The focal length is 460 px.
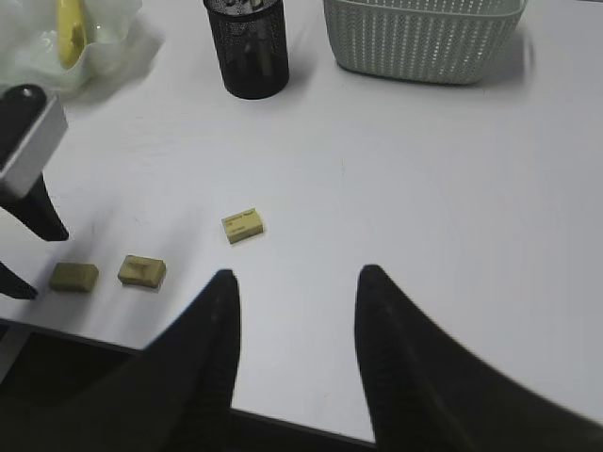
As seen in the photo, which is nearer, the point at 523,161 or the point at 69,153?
the point at 523,161

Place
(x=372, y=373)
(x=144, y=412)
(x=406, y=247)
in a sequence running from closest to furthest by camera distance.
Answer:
(x=144, y=412) < (x=372, y=373) < (x=406, y=247)

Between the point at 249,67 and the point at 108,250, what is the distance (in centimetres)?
22.7

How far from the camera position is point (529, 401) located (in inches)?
2.58

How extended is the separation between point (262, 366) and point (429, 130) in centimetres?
27.7

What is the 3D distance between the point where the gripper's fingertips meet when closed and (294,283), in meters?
0.247

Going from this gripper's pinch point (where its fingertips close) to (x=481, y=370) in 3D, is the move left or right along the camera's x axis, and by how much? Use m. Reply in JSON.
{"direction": "right", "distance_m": 0.030}

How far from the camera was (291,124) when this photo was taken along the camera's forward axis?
475 millimetres

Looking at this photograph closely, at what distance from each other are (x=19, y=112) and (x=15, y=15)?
0.393 metres

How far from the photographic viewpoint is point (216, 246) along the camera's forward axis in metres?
0.391

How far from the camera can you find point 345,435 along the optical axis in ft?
0.980

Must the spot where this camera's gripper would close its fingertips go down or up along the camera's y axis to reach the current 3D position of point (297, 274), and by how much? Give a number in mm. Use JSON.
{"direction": "down", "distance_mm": 27}

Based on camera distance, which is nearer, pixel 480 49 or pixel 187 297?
pixel 187 297

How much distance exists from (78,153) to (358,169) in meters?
0.279

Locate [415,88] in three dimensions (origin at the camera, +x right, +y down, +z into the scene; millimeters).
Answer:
(120, -130, 498)

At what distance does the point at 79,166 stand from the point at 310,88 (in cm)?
24.9

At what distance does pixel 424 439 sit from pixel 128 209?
15.57 inches

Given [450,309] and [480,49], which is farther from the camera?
[480,49]

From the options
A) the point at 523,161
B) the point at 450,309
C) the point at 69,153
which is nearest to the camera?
the point at 450,309

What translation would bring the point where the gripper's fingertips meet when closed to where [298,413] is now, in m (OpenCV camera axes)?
(-0.002, 0.110, 0.188)

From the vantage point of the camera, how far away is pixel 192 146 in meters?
0.464

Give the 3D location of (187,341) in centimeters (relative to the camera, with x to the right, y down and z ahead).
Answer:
(-2.1, 2.4, 8.3)

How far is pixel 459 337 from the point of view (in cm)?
33.3

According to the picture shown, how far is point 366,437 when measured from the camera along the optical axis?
0.979 feet

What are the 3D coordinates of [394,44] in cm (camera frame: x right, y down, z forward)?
(9.1, -16.5, 46.4)

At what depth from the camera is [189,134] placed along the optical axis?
0.475m

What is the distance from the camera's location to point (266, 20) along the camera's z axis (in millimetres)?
444
